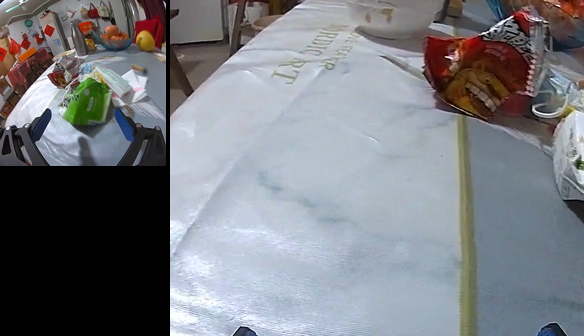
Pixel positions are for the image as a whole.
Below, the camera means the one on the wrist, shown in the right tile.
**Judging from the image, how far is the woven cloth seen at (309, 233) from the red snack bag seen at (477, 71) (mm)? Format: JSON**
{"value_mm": 167}

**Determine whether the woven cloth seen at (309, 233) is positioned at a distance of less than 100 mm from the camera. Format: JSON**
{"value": false}

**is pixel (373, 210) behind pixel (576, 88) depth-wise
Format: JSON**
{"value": false}

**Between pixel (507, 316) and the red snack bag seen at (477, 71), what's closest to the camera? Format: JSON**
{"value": "pixel (507, 316)"}

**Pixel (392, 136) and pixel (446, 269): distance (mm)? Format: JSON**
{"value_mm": 98}

